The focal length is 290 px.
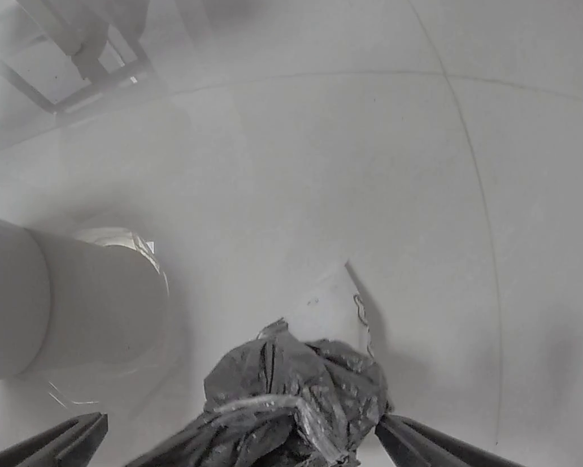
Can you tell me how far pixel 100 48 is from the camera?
12.19 inches

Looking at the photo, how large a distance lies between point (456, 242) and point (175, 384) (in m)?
0.271

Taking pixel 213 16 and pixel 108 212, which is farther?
pixel 213 16

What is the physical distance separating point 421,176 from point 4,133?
20.48 inches

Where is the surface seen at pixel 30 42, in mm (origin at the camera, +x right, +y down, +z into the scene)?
(-418, -351, 332)

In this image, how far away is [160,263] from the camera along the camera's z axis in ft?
0.783

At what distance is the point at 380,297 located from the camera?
0.765 ft

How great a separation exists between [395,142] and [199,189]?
0.605ft

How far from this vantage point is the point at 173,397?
0.688 ft

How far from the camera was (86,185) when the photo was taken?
25.9 centimetres

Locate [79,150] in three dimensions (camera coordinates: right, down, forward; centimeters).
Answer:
(-22.9, -10.1, 27.0)

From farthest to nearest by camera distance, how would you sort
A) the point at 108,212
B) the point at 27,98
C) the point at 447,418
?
1. the point at 27,98
2. the point at 108,212
3. the point at 447,418

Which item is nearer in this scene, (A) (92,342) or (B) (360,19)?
(A) (92,342)

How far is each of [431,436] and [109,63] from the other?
447 mm

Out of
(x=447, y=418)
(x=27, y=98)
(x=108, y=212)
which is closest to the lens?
(x=447, y=418)

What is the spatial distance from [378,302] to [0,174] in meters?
0.470

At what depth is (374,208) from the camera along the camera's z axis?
0.251m

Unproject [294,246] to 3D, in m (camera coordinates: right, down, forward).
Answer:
(0.003, 0.011, 0.243)

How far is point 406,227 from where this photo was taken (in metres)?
0.247

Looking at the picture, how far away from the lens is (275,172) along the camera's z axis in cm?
25.9

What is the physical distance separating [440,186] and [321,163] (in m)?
0.110

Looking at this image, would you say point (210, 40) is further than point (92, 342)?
Yes

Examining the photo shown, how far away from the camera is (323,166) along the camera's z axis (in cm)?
26.0
